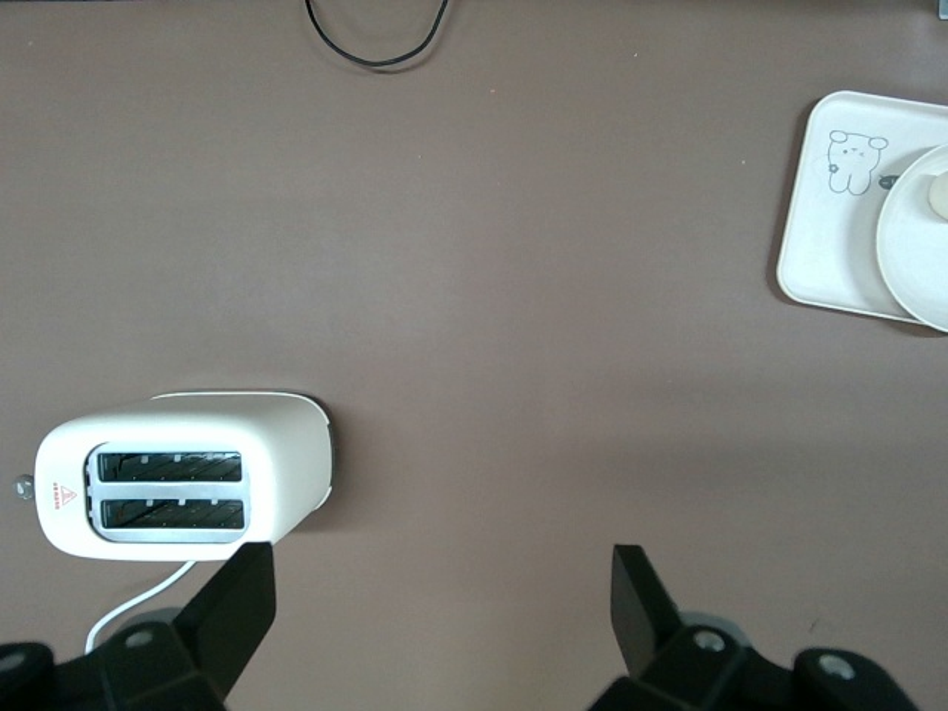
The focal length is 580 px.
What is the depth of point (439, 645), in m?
0.66
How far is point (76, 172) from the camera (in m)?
0.64
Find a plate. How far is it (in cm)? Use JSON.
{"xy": [913, 233], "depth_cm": 59.9}
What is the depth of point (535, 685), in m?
0.65
